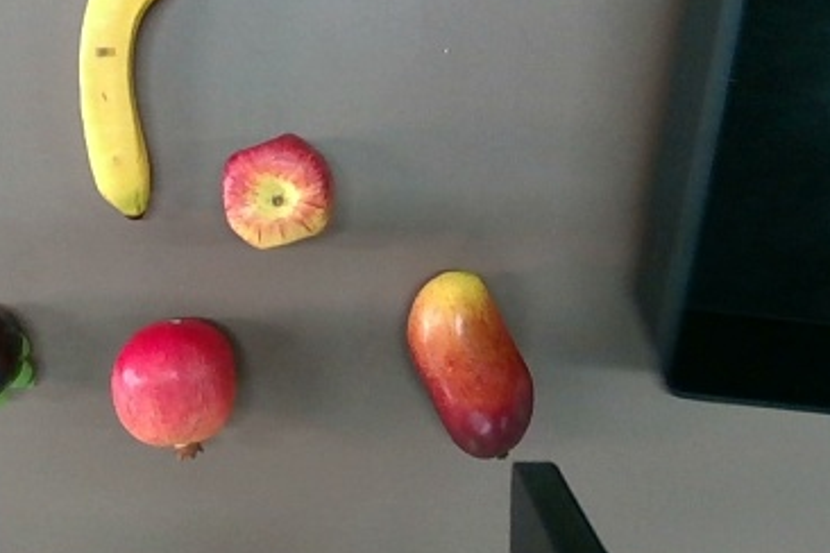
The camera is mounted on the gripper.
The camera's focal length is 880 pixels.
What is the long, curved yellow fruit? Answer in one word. Banana
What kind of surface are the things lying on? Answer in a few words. A plain, smooth grey surface
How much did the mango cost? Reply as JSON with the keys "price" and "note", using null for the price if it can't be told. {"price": null, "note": "The photo doesn't show what the mango cost."}
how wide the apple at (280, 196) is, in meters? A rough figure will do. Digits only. 0.06
